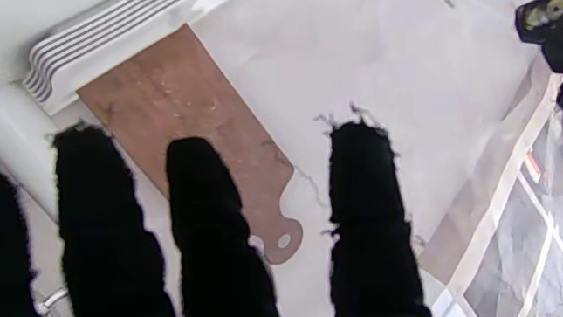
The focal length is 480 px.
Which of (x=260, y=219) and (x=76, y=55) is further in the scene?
(x=260, y=219)

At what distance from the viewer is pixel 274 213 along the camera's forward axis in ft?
2.046

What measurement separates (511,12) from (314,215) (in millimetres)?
774

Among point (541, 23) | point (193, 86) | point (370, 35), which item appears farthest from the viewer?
point (370, 35)

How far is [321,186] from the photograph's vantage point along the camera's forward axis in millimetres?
672

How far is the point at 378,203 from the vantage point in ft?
0.379

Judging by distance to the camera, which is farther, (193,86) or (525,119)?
(525,119)

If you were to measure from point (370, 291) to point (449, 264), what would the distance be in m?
0.712

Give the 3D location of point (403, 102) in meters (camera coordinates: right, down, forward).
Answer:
(0.206, -0.094, 0.796)

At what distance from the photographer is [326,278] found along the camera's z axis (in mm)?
648

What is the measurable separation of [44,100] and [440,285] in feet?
1.971

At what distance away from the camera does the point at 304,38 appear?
0.707m

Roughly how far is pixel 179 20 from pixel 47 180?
25.0 cm

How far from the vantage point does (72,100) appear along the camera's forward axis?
522 mm

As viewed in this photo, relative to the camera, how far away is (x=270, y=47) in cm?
67.3

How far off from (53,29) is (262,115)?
0.890ft

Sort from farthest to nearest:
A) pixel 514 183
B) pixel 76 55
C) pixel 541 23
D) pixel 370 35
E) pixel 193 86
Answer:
pixel 514 183 → pixel 370 35 → pixel 193 86 → pixel 76 55 → pixel 541 23

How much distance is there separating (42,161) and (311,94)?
36.4 centimetres

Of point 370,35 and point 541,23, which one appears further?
point 370,35

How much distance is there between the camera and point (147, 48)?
57.4 centimetres

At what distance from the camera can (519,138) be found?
97.1cm

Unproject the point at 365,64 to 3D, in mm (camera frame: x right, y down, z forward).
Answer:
(136, -153, 764)

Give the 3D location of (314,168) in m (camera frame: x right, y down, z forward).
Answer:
(0.047, 0.013, 0.673)
